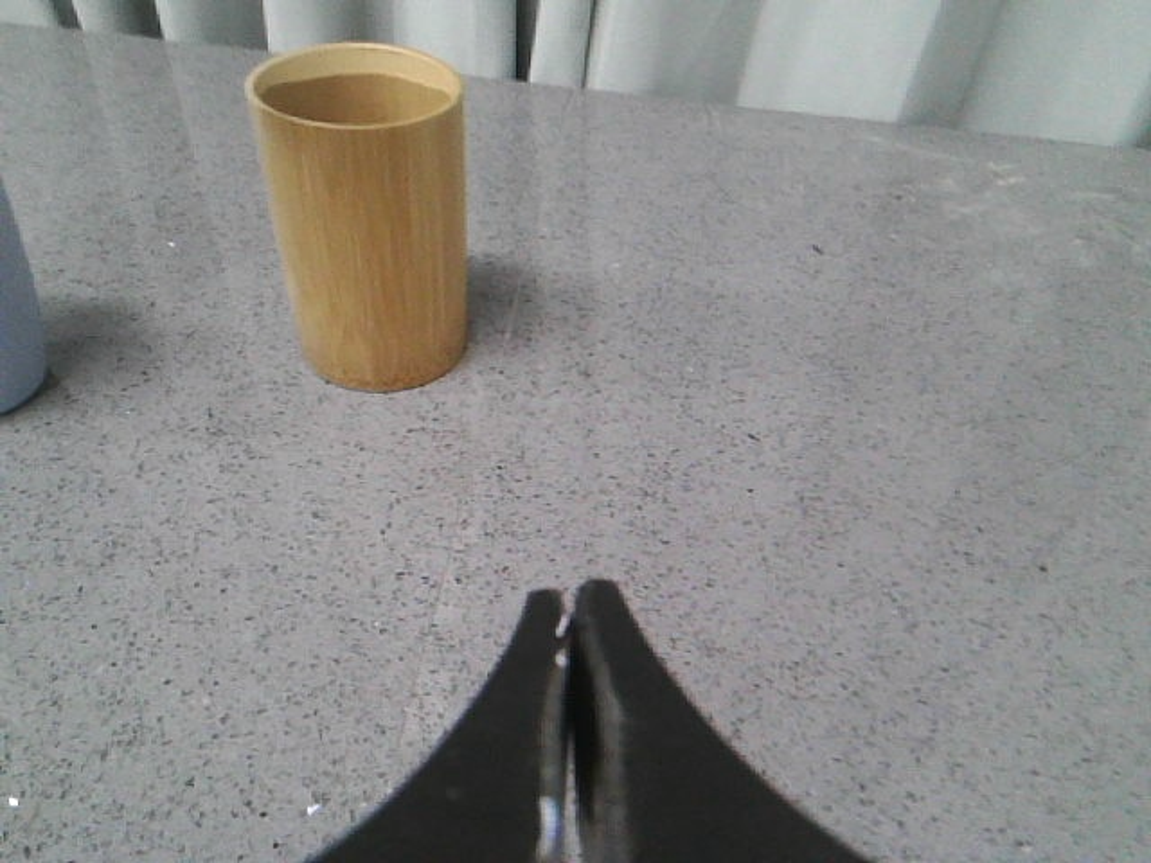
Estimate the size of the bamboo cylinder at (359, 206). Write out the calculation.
Physical span ≈ 14.7 cm
Edges: (352, 43), (368, 389)
Span in pixels = √((368 - 352)² + (389 - 43)²) = 346 px
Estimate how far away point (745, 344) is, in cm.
45.6
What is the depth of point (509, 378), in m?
0.423
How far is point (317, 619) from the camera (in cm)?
31.9
